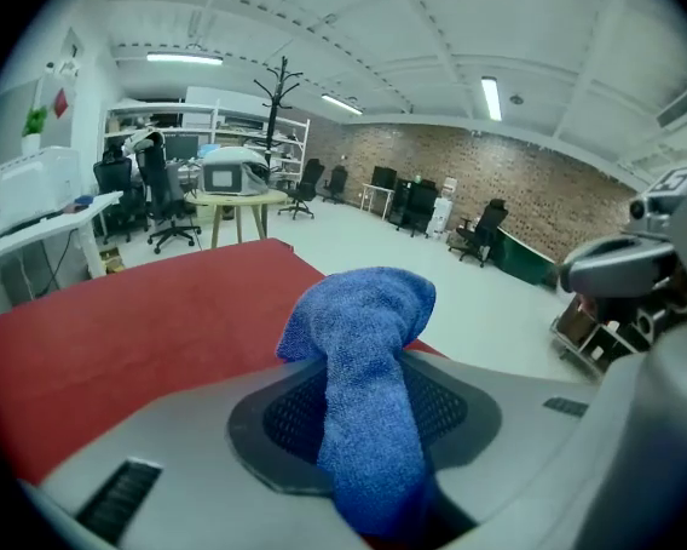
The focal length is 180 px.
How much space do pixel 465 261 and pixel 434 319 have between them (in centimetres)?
192.8

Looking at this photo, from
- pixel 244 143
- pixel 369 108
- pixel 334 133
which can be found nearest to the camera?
pixel 244 143

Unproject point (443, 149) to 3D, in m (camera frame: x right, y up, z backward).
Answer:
(2.139, 2.738, -3.116)

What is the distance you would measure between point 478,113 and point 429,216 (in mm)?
2474

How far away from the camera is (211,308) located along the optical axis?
0.190m

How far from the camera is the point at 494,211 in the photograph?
7.932 feet

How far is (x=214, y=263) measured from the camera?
0.264 m

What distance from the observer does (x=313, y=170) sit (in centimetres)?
305.8

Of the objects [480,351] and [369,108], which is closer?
[480,351]

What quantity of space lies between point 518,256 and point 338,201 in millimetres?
4554

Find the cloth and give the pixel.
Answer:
(367, 379)

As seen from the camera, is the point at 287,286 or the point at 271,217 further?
the point at 271,217

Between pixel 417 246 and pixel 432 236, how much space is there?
905 mm

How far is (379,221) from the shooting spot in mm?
3986

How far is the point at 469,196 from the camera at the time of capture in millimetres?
3078

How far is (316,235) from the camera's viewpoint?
2617 millimetres

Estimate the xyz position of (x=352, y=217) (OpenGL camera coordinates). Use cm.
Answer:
(18.5, 124.1, -381.5)

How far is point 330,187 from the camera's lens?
5.094 meters
